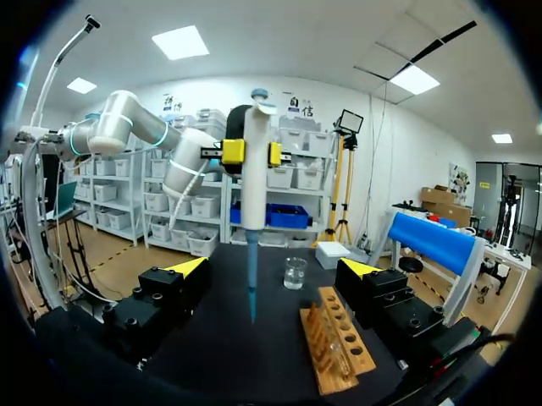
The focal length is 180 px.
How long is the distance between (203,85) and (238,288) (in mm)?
2857

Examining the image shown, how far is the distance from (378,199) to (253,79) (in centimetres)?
271.1

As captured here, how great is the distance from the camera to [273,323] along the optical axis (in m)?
0.34

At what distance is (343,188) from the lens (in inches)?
96.68

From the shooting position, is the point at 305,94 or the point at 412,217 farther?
the point at 305,94

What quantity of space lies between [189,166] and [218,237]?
6.074 ft

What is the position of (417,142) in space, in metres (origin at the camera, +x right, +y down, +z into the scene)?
(2.721, -1.048, 2.466)

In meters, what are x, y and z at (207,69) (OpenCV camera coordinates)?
(-1.023, -1.937, 2.053)

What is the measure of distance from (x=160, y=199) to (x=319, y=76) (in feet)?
9.10

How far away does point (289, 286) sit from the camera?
1.604 feet

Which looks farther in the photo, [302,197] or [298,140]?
[302,197]

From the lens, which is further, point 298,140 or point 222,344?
point 298,140

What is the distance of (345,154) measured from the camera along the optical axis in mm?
2402

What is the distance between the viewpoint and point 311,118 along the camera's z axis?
7.704 feet

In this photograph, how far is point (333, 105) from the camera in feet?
7.68

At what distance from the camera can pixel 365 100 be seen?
2344mm

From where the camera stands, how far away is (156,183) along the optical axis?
2.31 meters
